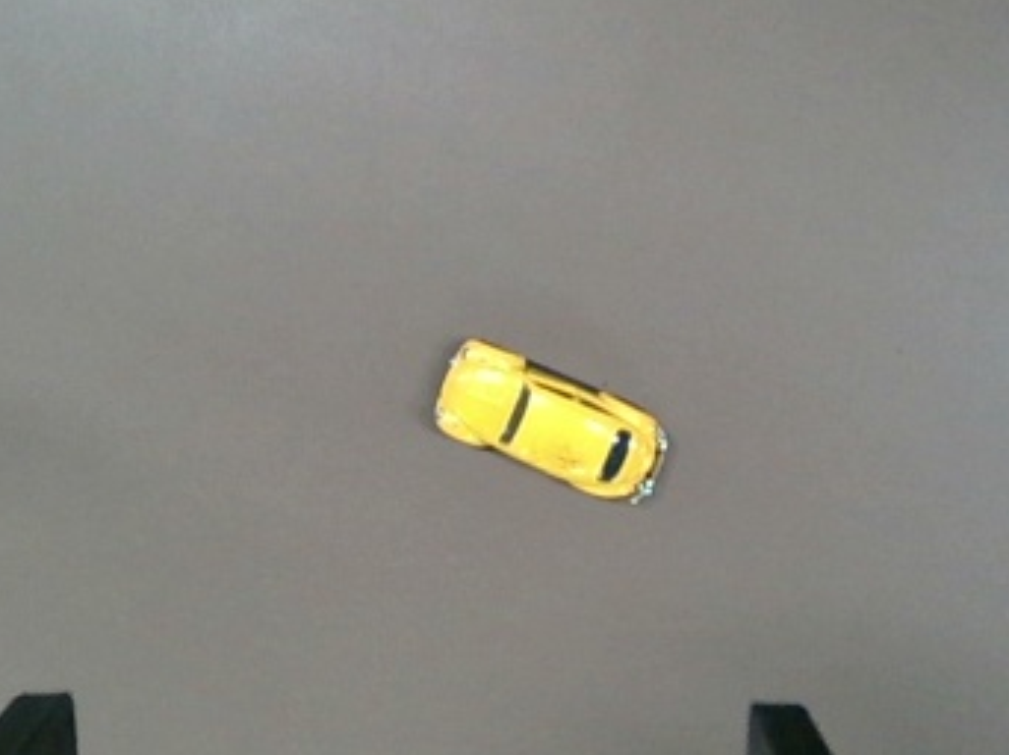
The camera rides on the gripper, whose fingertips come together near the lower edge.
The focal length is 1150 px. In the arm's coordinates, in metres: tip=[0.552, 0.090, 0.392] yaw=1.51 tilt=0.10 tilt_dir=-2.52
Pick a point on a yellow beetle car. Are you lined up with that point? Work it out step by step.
Yellow beetle car: pixel (505, 402)
Going straight down, the gripper lands at: (518, 414)
Offset right in the image ≈ -0.005 m
Offset up in the image ≈ 0.005 m
Image right, in the arm's axes = (cos(yaw), sin(yaw)) = (cos(1.51), sin(1.51)) = (0.061, 0.998)
Image up, in the arm's axes = (-sin(yaw), cos(yaw)) = (-0.998, 0.061)
Move = offset right × image right + offset up × image up = -0.005 × (0.061, 0.998) + 0.005 × (-0.998, 0.061) = (-0.005, -0.005) m
New position = tip + move = (0.552, 0.090) + (-0.005, -0.005) = (0.547, 0.085) m
Distance to move = √((-0.005)² + (-0.005)²) = 0.007 m
Lined up (within 0.02 m)? 0.007 < 0.02, so yes
